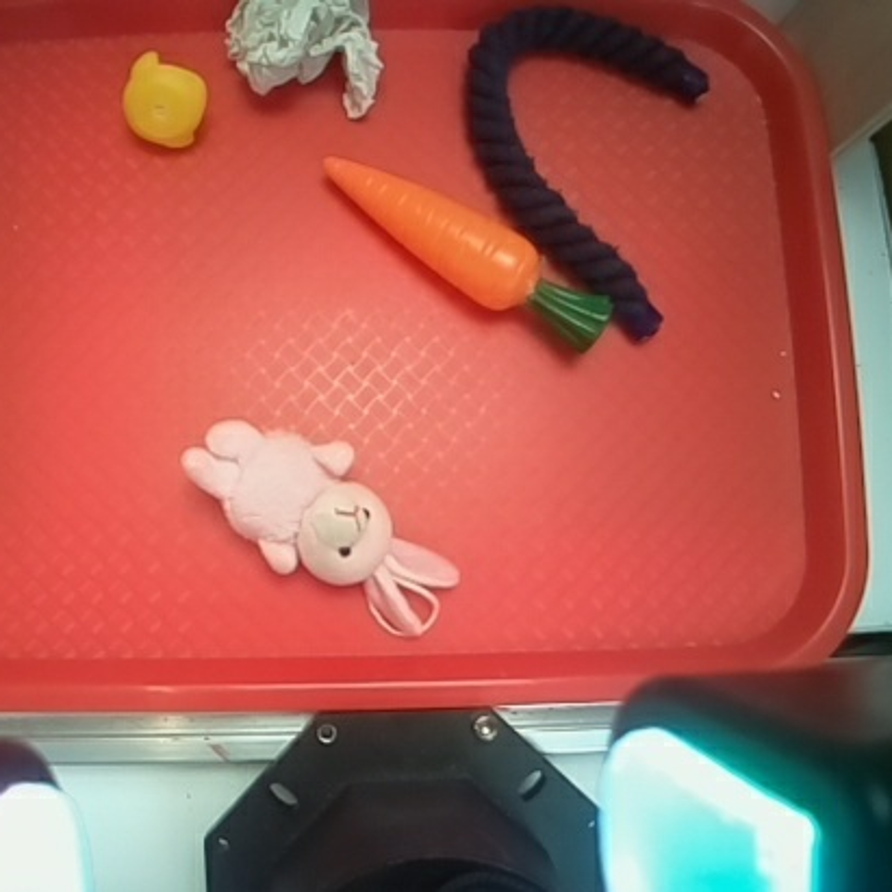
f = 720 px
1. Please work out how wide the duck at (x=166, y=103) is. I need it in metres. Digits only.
0.033
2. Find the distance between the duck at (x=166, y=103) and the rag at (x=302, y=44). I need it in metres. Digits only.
0.057
